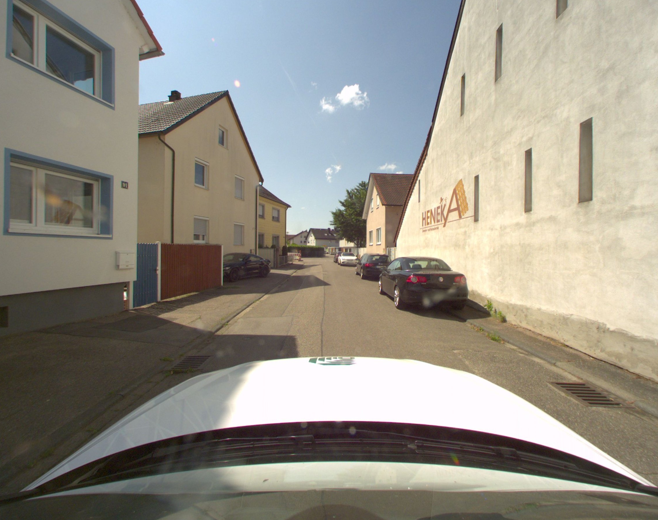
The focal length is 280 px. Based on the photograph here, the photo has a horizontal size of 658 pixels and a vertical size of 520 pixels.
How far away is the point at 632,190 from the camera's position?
3.66m

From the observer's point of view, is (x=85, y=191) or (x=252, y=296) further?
(x=252, y=296)

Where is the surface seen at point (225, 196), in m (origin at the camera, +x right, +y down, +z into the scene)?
(-6.05, -3.65, 16.28)

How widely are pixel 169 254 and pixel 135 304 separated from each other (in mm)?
1803

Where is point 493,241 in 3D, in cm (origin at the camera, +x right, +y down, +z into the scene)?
(395, -44, 676)

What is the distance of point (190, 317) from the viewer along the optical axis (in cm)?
649

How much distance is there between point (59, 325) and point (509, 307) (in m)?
9.15

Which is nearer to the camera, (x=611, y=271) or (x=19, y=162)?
(x=611, y=271)

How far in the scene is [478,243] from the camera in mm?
7423

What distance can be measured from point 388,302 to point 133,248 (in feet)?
22.7

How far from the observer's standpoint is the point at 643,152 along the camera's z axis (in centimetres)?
348

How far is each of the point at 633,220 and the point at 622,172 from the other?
26.3 inches

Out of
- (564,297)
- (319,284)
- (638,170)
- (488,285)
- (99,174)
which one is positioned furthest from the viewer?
(319,284)

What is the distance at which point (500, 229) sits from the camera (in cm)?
649

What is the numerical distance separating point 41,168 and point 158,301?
13.2 feet

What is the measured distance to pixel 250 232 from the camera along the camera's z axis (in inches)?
746

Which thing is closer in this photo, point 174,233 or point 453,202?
point 453,202

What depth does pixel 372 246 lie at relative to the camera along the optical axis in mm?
26763

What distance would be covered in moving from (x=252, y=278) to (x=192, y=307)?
7.35 m

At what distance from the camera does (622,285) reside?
3.82 meters

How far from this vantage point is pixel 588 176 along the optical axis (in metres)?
4.30

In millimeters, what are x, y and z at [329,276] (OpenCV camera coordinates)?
(11, 957, 16644)

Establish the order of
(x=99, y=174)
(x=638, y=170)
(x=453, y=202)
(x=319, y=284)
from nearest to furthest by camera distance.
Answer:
(x=638, y=170) → (x=99, y=174) → (x=453, y=202) → (x=319, y=284)
